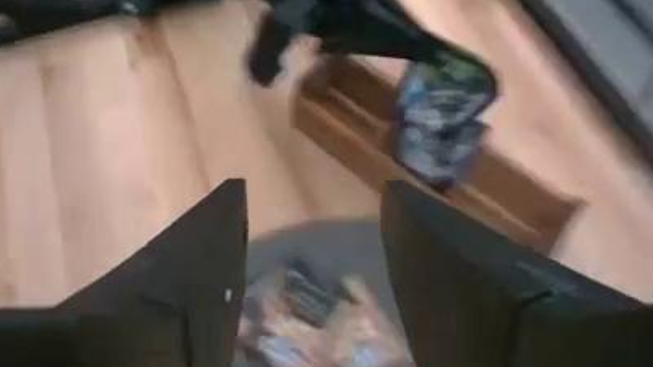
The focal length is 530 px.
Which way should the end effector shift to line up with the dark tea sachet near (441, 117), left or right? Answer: Right
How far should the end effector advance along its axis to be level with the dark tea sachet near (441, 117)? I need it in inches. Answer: Approximately 10.9 in
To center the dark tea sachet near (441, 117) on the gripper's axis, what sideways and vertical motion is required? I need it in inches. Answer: Right 4.6 in, down 3.5 in
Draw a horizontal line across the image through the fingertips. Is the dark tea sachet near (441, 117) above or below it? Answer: Above
